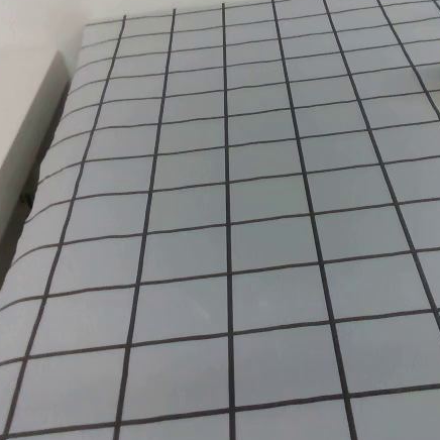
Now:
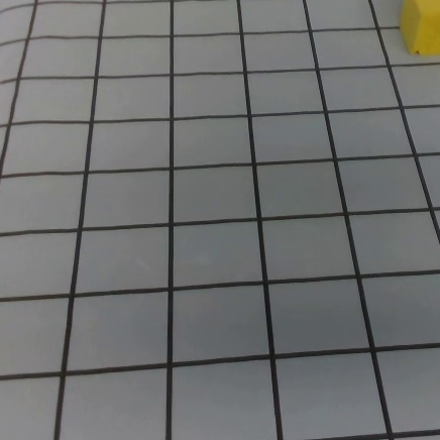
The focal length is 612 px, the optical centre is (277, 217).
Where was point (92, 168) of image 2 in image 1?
[150, 229]
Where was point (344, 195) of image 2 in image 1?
[409, 234]
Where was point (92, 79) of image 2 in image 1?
[151, 156]
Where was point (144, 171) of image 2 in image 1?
[202, 228]
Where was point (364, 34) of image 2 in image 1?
[413, 98]
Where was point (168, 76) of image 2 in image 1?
[223, 147]
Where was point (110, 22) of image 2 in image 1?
[168, 111]
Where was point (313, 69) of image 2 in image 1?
[365, 129]
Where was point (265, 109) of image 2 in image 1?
[320, 166]
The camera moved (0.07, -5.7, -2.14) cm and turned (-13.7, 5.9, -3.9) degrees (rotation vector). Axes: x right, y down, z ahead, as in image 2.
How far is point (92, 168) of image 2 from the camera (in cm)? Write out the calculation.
Match in image 1: (150, 229)
Lens distortion: small
With the camera's turn undone = (150, 229) rotated by (13.7, -5.9, 3.9) degrees = (83, 67)
Parallax in y = 67 − 168 = -101 px
Pixels from centre = 67 − 217 = -150 px
Depth = (focal length × move down − pixels from centre × move ahead) / parallax = (612 × (-5.7) − (-150) × (-2.14)) / (-101) = (-3488.4 − 321) / (-101) = -3809.4 / (-101) = 37.7 cm
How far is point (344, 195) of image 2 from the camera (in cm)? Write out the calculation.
Match in image 1: (409, 234)
Lens distortion: small
With the camera's turn undone = (409, 234) rotated by (13.7, -5.9, 3.9) degrees = (350, 94)
Parallax in y = 94 − 195 = -101 px
Pixels from centre = 94 − 217 = -123 px
Depth = (focal length × move down − pixels from centre × move ahead) / parallax = (612 × (-5.7) − (-123) × (-2.14)) / (-101) = (-3488.4 − 263.22) / (-101) = -3751.62 / (-101) = 37.1 cm
